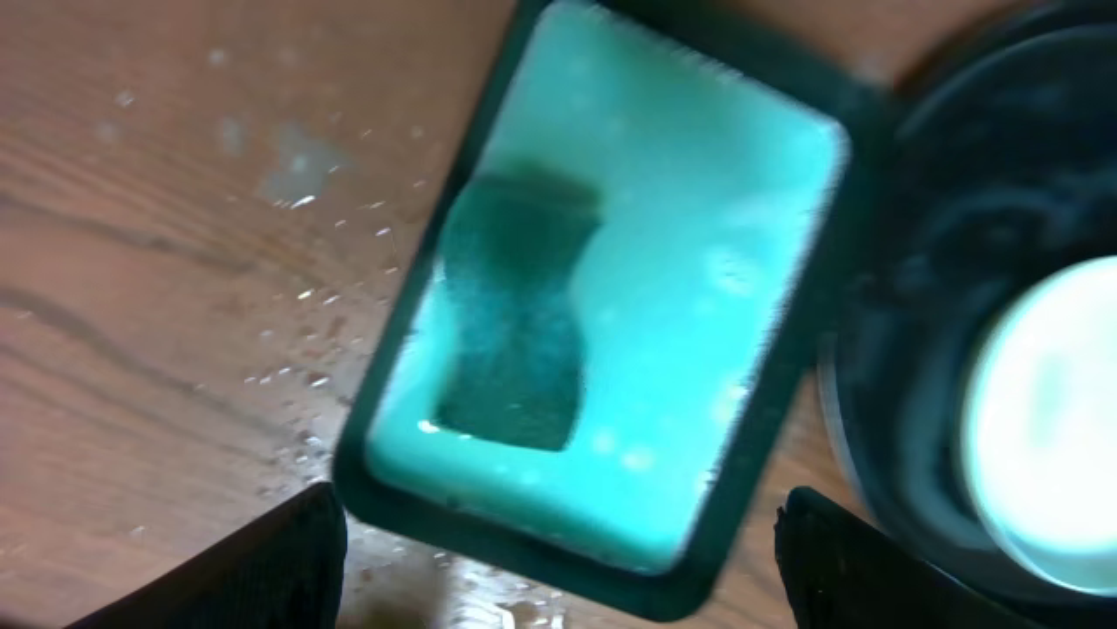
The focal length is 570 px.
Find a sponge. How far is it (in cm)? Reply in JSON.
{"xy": [526, 221], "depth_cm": 25.8}
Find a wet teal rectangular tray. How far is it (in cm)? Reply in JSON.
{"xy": [646, 507], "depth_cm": 29.5}
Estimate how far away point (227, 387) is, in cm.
27.2
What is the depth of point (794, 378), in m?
0.29
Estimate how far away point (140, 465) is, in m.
0.27
